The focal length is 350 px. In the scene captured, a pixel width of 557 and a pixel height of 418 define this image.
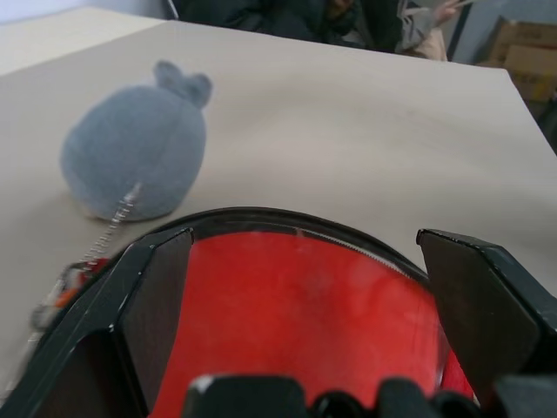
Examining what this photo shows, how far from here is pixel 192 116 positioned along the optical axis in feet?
0.671

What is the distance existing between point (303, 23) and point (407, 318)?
868 mm

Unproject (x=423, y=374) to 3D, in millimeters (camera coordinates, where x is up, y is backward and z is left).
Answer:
(-71, -146, -62)

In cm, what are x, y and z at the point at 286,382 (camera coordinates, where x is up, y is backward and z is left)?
(-2.6, -5.1, -0.1)

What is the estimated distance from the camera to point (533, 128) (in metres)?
0.363

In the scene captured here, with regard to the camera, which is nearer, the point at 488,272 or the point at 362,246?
the point at 488,272

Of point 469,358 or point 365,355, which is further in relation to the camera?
point 365,355

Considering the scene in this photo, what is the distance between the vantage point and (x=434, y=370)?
147 millimetres

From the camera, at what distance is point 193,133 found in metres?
0.207

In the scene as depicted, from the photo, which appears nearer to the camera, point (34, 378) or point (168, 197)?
point (34, 378)

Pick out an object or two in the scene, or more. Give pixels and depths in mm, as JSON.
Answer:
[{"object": "grey pouch", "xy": [134, 165], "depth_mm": 199}]

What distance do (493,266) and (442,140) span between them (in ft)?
0.964

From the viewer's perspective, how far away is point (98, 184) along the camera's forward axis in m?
0.199

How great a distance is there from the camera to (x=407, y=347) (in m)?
0.155

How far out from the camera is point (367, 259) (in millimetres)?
185

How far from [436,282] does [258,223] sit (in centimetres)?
12.0

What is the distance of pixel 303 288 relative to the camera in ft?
0.572

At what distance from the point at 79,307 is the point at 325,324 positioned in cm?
12.0
